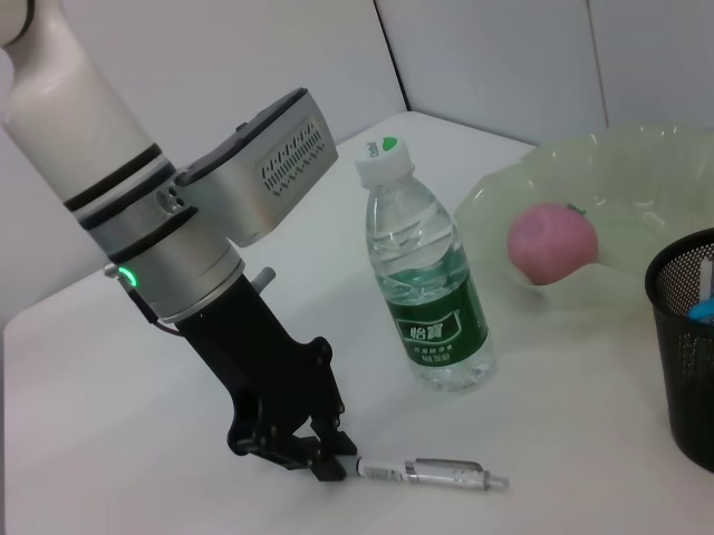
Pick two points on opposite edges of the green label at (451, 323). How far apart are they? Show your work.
Physical span ~ 5.5 cm
Edges: (402, 339), (482, 314)
Span in the image = sqrt((482 - 402)**2 + (339 - 314)**2) = 84 px
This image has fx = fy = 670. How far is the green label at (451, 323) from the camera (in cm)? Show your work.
Depth = focal length * physical span / span in the image = 670 * 5.5 / 84 = 43.9 cm
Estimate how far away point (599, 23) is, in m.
0.569
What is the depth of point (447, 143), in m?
0.825
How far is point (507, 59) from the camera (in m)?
0.709
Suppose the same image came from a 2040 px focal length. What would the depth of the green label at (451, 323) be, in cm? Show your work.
Depth = focal length * physical span / span in the image = 2040 * 5.5 / 84 = 133.6 cm
